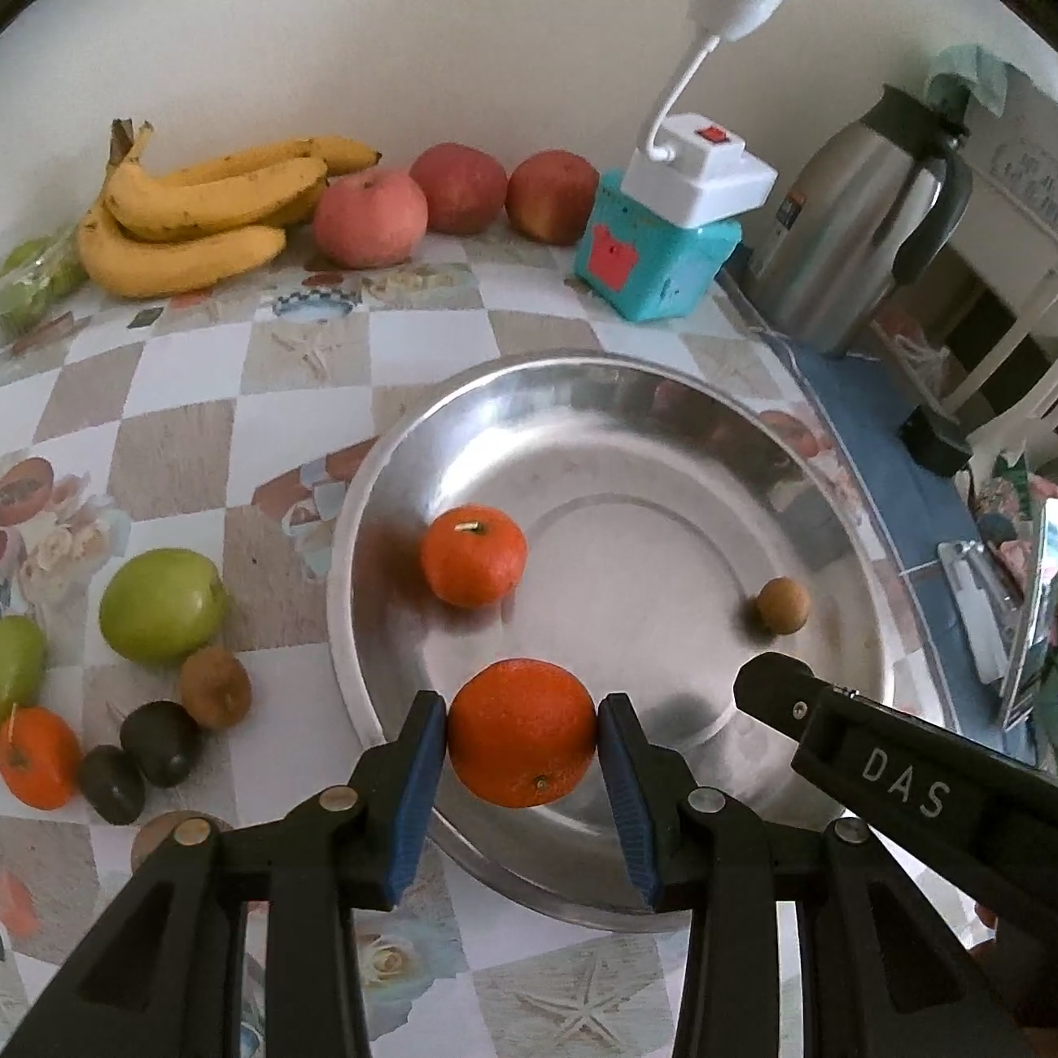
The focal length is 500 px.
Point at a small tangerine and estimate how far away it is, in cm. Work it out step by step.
Position in the image: (472, 555)
Endpoints: (420, 567), (527, 547)
Apparent span = √((527 − 420)² + (567 − 547)²) = 109 px
Real span ≈ 3.6 cm
Distance = focal length × real span ÷ apparent span = 500 × 3.6 ÷ 109 = 16.5 cm
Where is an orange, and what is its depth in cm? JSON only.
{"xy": [522, 732], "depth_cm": 10.7}
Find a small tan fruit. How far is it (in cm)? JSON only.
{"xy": [783, 605], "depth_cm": 19.0}
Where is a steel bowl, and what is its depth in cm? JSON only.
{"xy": [387, 456], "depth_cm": 16.5}
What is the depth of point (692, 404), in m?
0.22
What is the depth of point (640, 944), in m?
0.14
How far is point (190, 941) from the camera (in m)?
0.04
